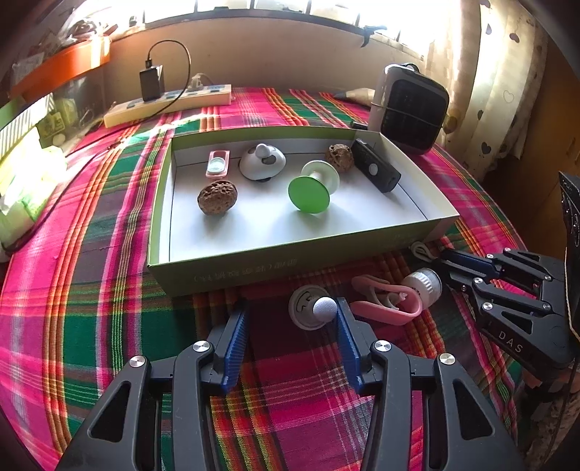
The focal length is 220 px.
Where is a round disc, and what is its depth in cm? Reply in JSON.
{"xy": [309, 195], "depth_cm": 16.4}
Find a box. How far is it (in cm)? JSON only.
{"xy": [262, 239], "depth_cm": 15.6}
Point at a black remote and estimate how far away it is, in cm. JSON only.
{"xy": [383, 175], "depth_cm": 20.3}
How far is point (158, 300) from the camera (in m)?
0.119
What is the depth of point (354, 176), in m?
0.222
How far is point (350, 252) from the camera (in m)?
0.142
